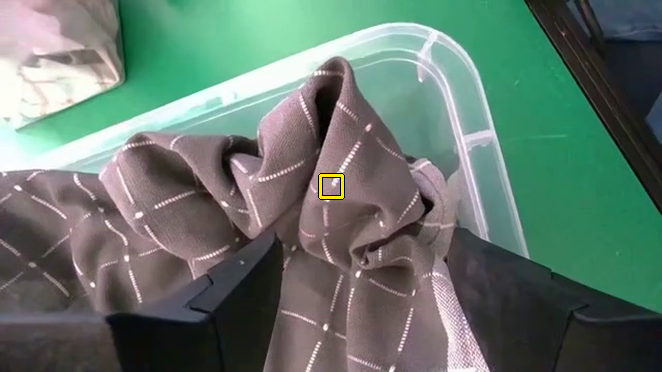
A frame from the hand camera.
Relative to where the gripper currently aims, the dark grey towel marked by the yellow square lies 0.011 m left and 0.012 m up.
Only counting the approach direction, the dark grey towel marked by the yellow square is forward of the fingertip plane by 0.025 m.
